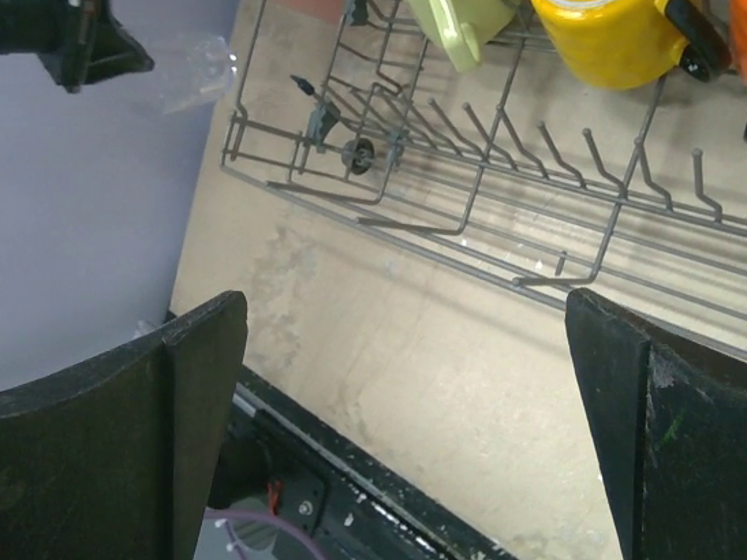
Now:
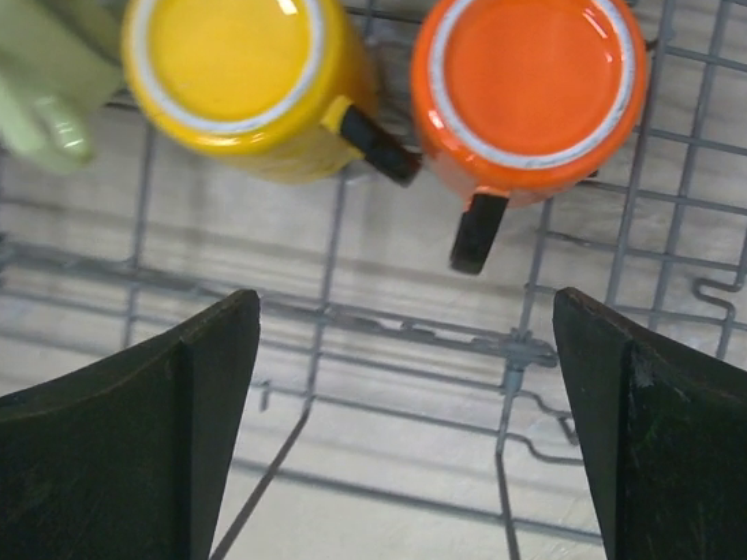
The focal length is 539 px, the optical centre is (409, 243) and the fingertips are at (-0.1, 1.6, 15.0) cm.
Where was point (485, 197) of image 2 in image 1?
out of view
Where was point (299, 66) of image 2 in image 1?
out of view
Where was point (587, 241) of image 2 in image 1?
out of view
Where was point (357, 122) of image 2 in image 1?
[679, 3]
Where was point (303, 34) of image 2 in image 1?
out of view
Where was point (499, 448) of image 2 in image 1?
out of view
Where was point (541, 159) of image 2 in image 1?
out of view
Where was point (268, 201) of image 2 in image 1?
[589, 122]
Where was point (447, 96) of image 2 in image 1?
out of view
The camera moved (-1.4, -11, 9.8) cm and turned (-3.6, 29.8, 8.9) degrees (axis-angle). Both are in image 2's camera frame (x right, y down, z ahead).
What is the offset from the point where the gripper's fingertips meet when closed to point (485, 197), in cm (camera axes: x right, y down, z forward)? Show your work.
Match in image 1: out of view, so can't triangulate
Estimated depth ≈ 19.5 cm
Right of the camera = (x − centre x) × depth / focal length = (485 − 409) × 19.5 / 539 = 2.7 cm
Down from the camera = (y − centre y) × depth / focal length = (197 − 243) × 19.5 / 539 = -1.7 cm
From the fingertips = (right, down, depth) − fingertips = (2.7, -1.7, 19.5) − (-0.1, 1.6, 15.0) = (2.8, -3.3, 4.5) cm
Would the fingertips close on that exact spot? no
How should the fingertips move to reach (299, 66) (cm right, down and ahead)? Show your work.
Match in image 1: out of view, so can't triangulate
Estimated depth ≈ 18.9 cm
Right of the camera = (x − centre x) × depth / focal length = (299 − 409) × 18.9 / 539 = -3.9 cm
Down from the camera = (y − centre y) × depth / focal length = (66 − 243) × 18.9 / 539 = -6.2 cm
From the fingertips = (right, down, depth) − fingertips = (-3.9, -6.2, 18.9) − (-0.1, 1.6, 15.0) = (-3.8, -7.8, 3.9) cm
Would the fingertips close on that exact spot? no
